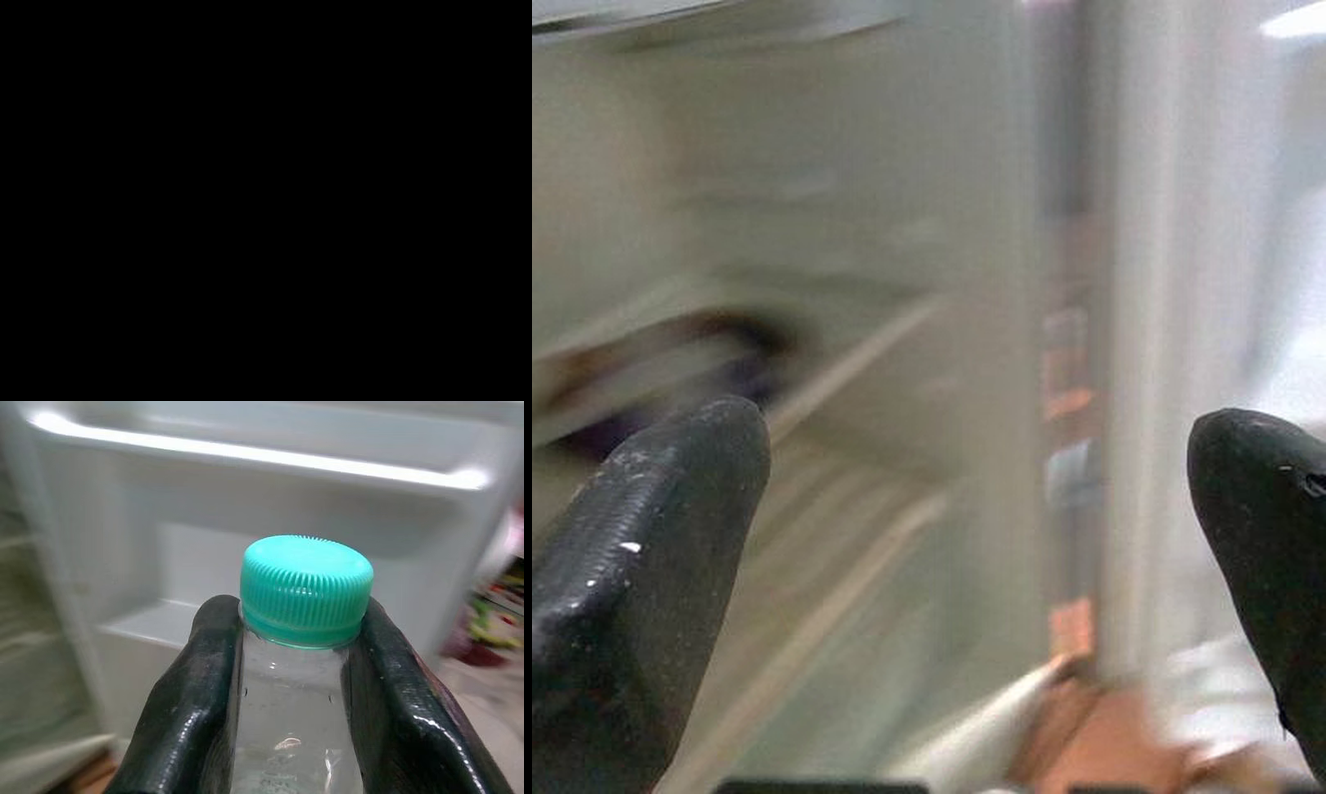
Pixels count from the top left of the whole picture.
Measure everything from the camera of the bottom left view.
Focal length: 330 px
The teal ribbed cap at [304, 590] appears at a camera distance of 7 centimeters.
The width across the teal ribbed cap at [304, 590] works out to 3 centimeters.
